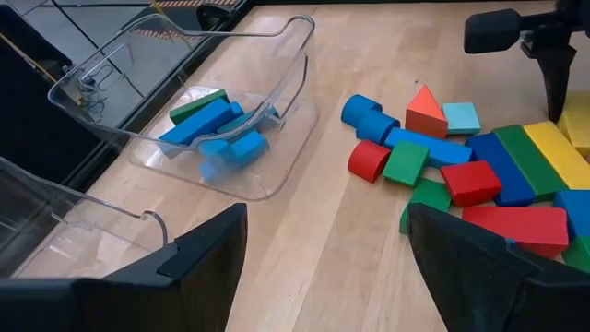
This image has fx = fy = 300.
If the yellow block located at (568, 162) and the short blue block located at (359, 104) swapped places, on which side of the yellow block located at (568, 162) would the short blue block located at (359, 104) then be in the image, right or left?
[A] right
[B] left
[A]
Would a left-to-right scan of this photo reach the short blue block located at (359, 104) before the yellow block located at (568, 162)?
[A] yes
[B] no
[A]
